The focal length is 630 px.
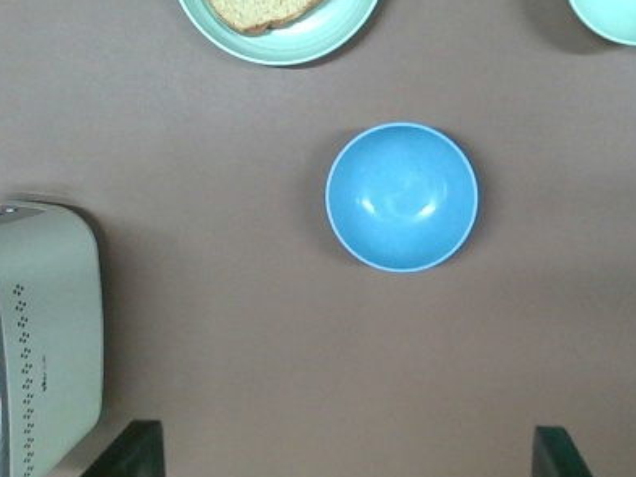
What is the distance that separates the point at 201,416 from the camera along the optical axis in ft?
2.25

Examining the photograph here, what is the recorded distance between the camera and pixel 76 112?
641 millimetres

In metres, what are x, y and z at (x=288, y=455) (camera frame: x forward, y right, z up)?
(0.678, -0.029, -0.230)

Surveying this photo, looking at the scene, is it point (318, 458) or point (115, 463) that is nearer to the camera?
point (115, 463)

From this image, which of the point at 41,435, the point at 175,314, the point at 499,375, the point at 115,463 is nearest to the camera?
the point at 115,463

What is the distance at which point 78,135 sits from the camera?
2.115ft

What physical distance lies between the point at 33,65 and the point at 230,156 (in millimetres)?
211

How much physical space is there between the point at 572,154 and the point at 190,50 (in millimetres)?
379

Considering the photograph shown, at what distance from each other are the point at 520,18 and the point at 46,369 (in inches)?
20.63

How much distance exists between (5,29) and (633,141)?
613mm

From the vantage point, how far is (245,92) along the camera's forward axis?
612mm

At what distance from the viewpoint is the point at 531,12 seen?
0.56 meters

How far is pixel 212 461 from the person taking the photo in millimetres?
693

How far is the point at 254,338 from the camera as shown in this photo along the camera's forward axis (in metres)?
0.66

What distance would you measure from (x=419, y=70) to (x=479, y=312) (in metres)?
0.25

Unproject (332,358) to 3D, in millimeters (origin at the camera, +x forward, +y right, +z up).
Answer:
(650, 16, -123)

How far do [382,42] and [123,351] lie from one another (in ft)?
1.35

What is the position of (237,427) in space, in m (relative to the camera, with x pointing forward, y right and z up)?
(0.681, -0.084, -0.200)

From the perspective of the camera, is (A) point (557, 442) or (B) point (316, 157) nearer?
(A) point (557, 442)

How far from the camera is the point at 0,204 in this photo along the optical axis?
2.107 feet

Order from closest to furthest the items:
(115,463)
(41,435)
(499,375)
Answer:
(115,463), (41,435), (499,375)

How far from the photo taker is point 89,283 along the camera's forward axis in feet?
2.06

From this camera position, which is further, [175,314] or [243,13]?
[175,314]
